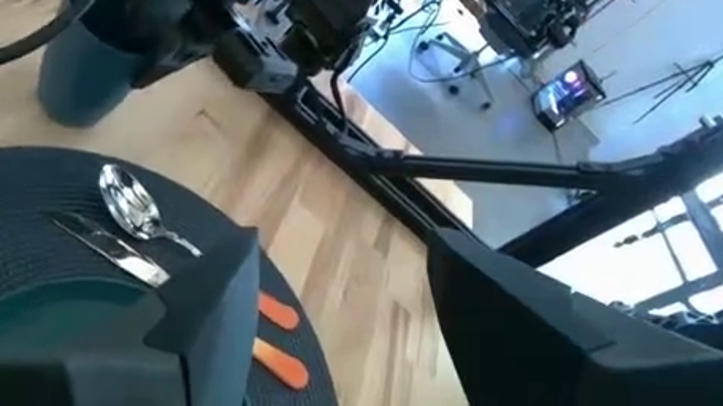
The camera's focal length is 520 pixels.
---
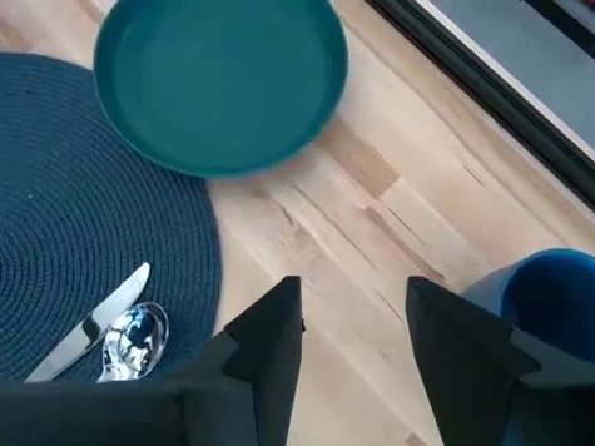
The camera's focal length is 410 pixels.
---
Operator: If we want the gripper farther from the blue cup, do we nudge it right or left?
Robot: Left.
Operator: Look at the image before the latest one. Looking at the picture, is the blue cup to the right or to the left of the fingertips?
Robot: Left.
